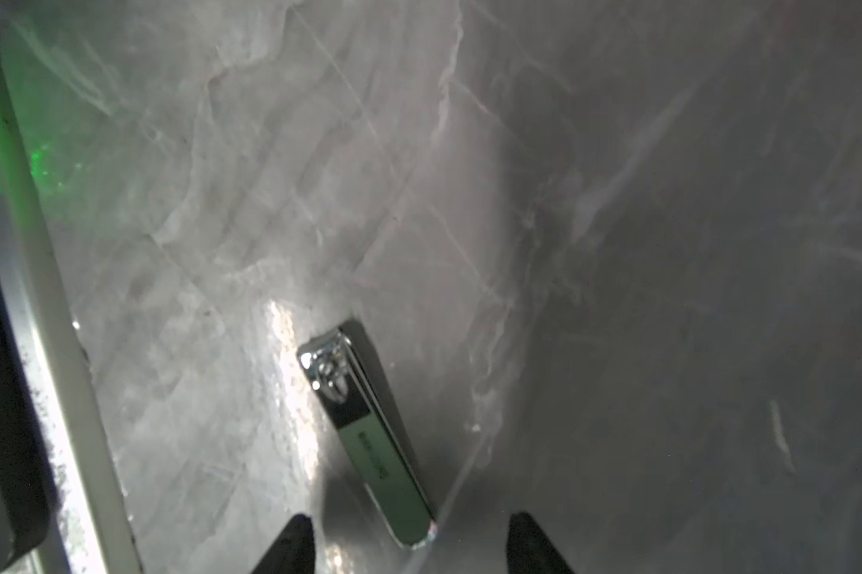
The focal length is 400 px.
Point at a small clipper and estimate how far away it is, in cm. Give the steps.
Location: (330, 357)
Endpoints: (325, 334), (418, 546)
Apparent span = √((418 − 325)² + (546 − 334)²) = 232 px
True span ≈ 5.8 cm
Distance from the camera = focal length × true span / apparent span = 400 × 5.8 / 232 = 10.0 cm
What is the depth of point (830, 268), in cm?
10.0
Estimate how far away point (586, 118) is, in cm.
9.9
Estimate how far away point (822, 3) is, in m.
0.096
